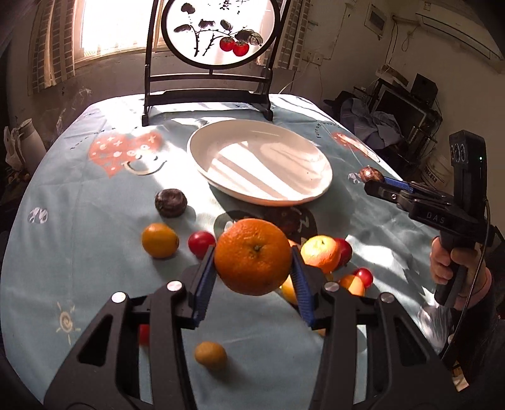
> One statement says the yellow fruit at 160,241 is right of the image centre; another says it is left. Which should be accepted, the second or the first?
the second
> In a camera coordinate system whose z axis points into the scene, would the big orange at 253,258 sit at a lower z than the yellow fruit at 160,241?
yes
> Two claims: the yellow fruit at 160,241 is to the left of the big orange at 253,258, or the yellow fruit at 160,241 is to the right of the big orange at 253,258, from the camera's view. Which direction appears in the false claim: left or right?
right
